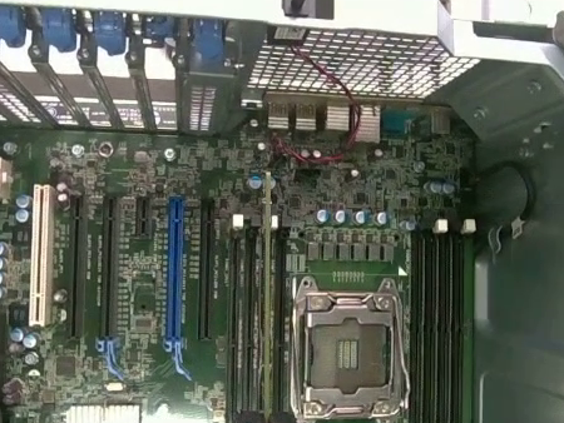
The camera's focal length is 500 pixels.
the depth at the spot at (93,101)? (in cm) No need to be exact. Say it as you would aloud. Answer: twenty-six centimetres
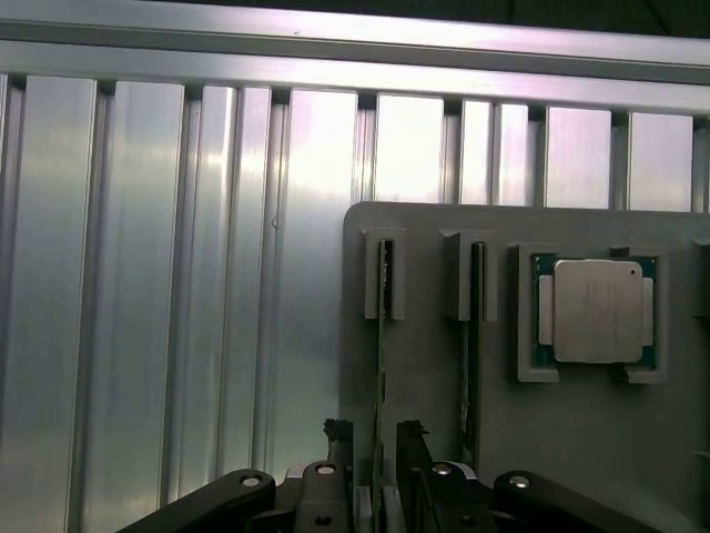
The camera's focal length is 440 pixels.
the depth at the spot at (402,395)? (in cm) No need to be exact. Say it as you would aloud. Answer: nineteen centimetres
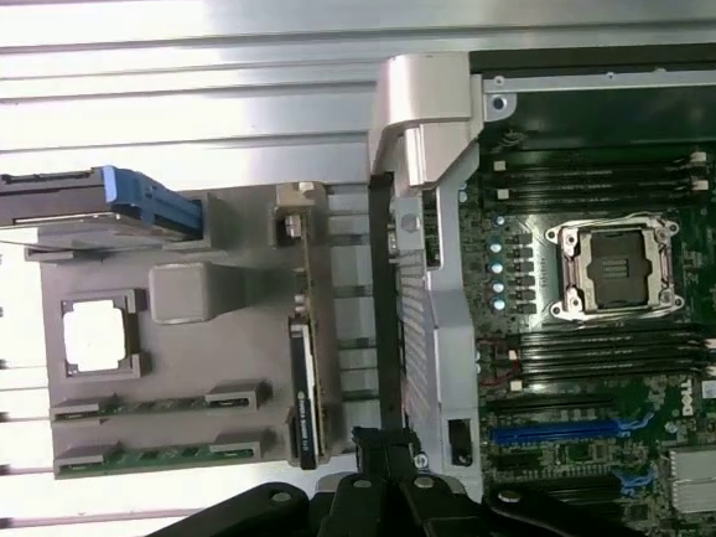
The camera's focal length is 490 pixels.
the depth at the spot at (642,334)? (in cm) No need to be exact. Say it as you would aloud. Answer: thirty-six centimetres
